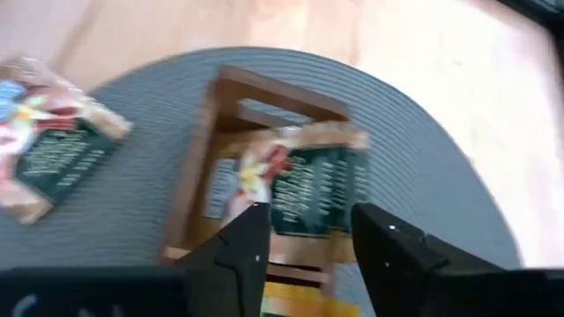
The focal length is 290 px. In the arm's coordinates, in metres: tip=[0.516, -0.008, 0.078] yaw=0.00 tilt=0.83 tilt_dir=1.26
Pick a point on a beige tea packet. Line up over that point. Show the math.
Beige tea packet: pixel (304, 180)
Spot straight below the gripper: (293, 218)
Error right in the image ≈ 0.006 m
Error up in the image ≈ 0.017 m
Image right, in the arm's axes = (cos(yaw), sin(yaw)) = (cos(0.00), sin(0.00)) = (1.000, 0.000)
Image up, in the arm's axes = (-sin(yaw), cos(yaw)) = (0.000, 1.000)
Move = error right · image right + error up · image up = 0.006 · (1.000, 0.000) + 0.017 · (0.000, 1.000) = (0.006, 0.017) m
Goal = tip + move = (0.516, -0.008) + (0.006, 0.017) = (0.522, 0.009) m
Length of the move = √(0.006² + 0.017²) = 0.018 m
Lined up before the move (within 0.02 m)? 0.018 < 0.02, so yes
